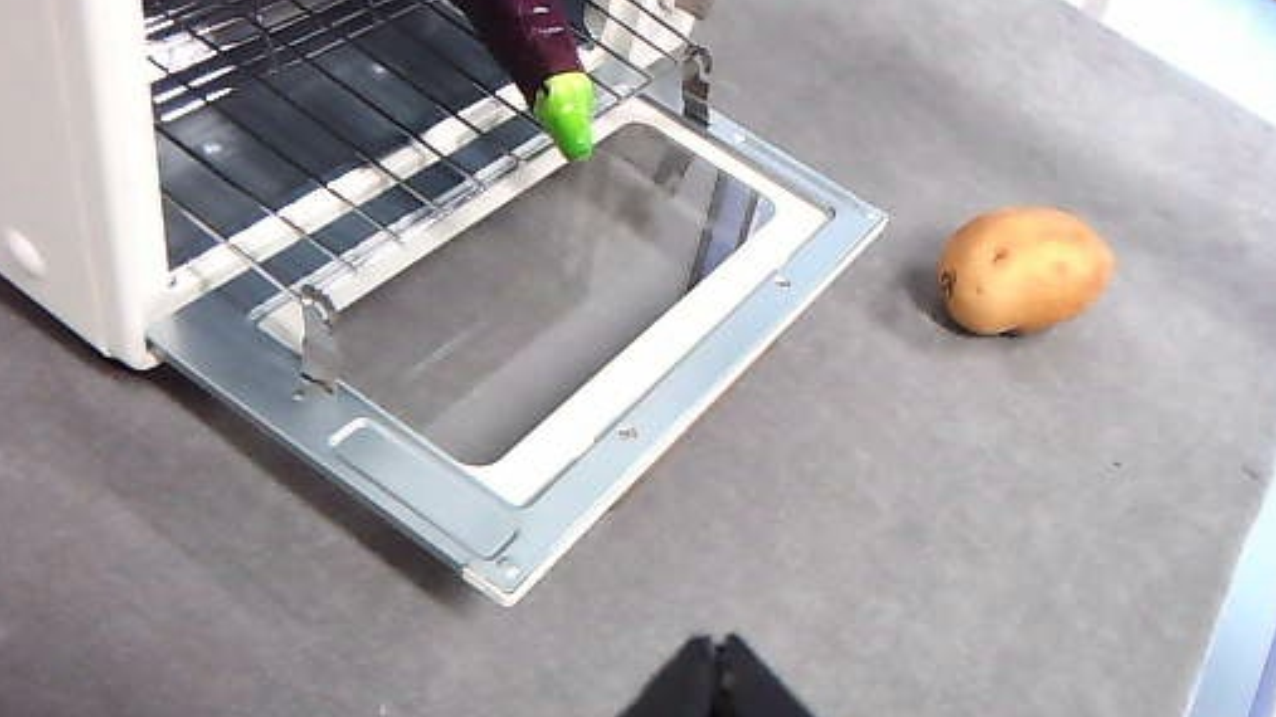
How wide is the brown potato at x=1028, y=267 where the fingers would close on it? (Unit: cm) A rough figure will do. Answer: Best guess: 6 centimetres.
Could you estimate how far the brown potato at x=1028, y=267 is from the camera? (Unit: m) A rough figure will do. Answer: That's 0.56 metres.
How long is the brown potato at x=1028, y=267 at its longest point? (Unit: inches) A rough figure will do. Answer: Probably 4 inches.
